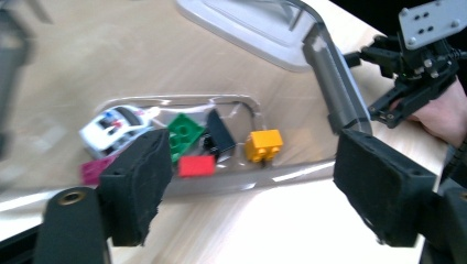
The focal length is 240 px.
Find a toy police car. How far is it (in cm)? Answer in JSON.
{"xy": [120, 123], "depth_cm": 22.2}
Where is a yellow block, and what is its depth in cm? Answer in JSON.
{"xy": [263, 144], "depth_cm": 25.1}
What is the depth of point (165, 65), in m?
0.314
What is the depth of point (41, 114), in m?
0.256
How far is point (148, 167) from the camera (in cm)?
7.8
